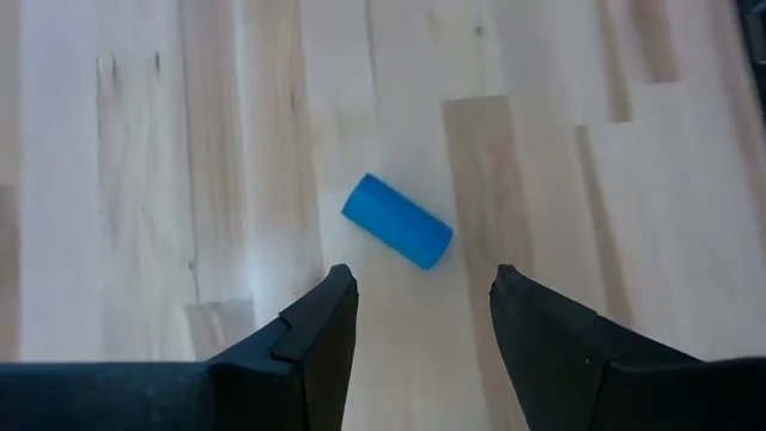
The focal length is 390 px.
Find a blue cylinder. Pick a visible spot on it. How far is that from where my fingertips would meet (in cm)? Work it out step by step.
Where the fingertips would meet: pixel (422, 287), depth ~ 11.0 cm
Blue cylinder: pixel (413, 232), depth ~ 21.8 cm
Forward = object depth - fingertip depth = 21.8 - 11.0 = 10.8 cm
Right of the fingertips ~ 0.5 cm
Down from the fingertips ~ -1.1 cm
Straight-line distance = sqrt(forward**2 + right**2 + down**2) = sqrt(10.8**2 + 0.5**2 + (-1.1)**2) = 10.9 cm
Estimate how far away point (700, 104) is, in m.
0.273
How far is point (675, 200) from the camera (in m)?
0.261
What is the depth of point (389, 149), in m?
0.252
